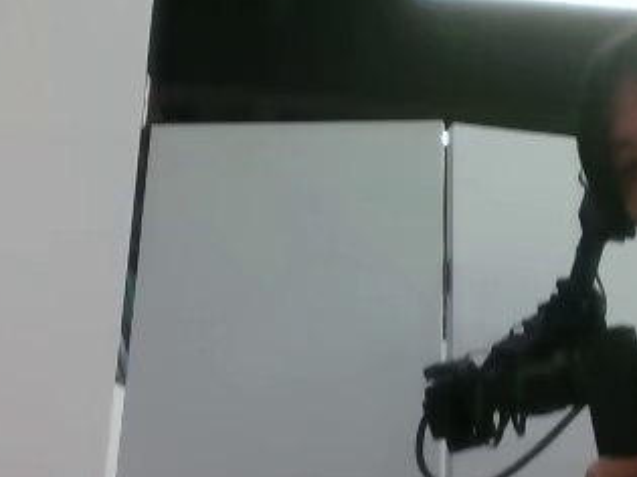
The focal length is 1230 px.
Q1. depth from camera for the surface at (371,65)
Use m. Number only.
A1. 4.89

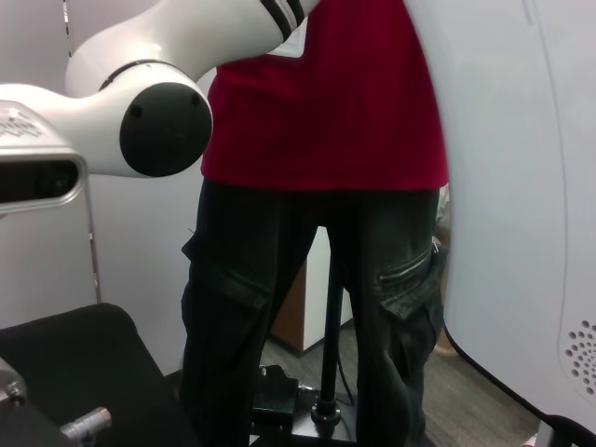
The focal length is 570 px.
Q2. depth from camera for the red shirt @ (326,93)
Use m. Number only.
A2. 0.75

